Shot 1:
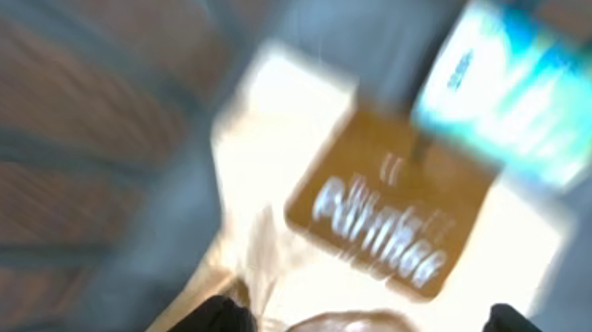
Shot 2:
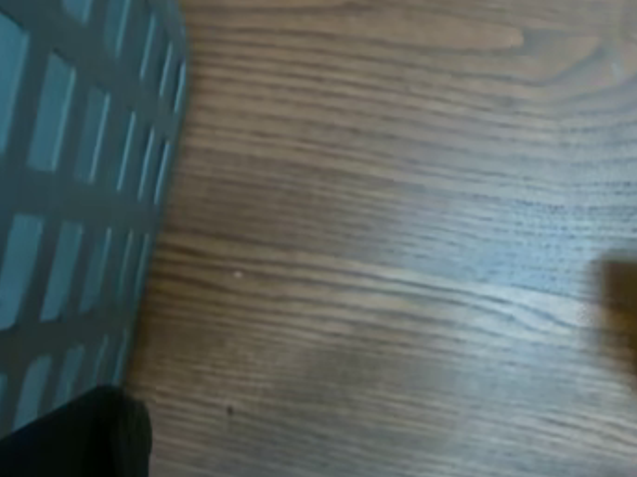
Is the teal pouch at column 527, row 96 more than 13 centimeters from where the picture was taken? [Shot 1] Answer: Yes
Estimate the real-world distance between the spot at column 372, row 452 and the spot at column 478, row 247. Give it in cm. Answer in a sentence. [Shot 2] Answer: The real-world distance between the spot at column 372, row 452 and the spot at column 478, row 247 is approximately 10.3 centimeters.
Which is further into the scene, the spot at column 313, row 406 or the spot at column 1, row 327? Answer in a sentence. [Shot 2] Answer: Of the pair the spot at column 313, row 406 and the spot at column 1, row 327, the one farther out is the spot at column 313, row 406.
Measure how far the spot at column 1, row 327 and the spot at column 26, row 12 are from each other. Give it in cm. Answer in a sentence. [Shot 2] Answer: Taking depth into account, the spot at column 1, row 327 and the spot at column 26, row 12 are 6.9 centimeters apart.
